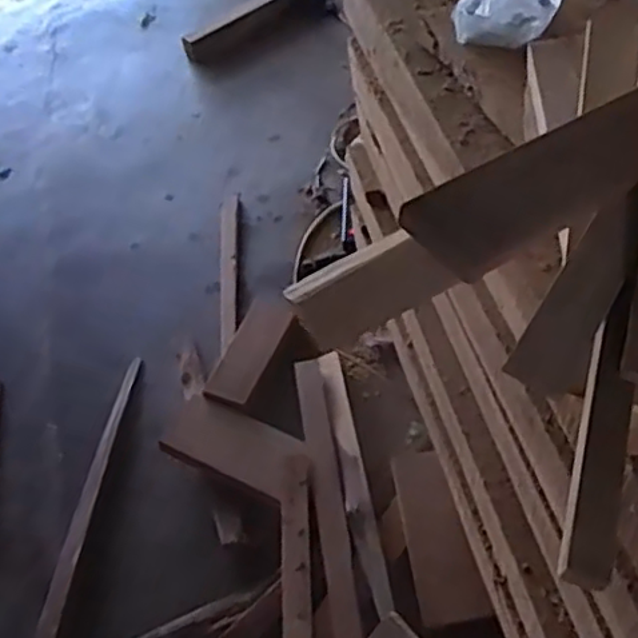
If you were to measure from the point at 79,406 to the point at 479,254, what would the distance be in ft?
3.248

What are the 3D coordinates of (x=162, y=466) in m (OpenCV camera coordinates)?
(-0.258, 0.243, 1.263)

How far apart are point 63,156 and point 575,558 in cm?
164.6

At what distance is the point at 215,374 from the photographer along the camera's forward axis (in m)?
1.334

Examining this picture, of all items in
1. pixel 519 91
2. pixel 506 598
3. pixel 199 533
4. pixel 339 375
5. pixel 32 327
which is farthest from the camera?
pixel 32 327

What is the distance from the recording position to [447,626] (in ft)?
3.414

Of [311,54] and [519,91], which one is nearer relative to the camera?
[519,91]

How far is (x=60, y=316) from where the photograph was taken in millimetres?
1502

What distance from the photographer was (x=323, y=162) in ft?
5.561

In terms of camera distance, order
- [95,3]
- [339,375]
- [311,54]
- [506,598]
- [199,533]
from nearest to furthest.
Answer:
[506,598] → [199,533] → [339,375] → [311,54] → [95,3]

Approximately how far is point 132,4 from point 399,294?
1919mm

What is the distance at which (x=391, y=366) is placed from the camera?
4.495ft

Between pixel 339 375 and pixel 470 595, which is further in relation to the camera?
pixel 339 375

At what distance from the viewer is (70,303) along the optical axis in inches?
60.01

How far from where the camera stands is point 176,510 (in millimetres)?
1212

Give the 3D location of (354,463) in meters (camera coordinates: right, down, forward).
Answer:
(0.057, 0.231, 1.205)

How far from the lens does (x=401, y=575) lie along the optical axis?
1099 mm

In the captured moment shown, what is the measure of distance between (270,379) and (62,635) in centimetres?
49.9

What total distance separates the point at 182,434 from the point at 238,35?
116.8 centimetres

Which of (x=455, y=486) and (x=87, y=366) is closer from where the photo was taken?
(x=455, y=486)

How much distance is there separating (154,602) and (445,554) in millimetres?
433

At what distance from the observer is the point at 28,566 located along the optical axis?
3.840 feet

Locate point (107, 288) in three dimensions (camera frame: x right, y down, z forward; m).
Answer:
(-0.421, -0.060, 1.537)
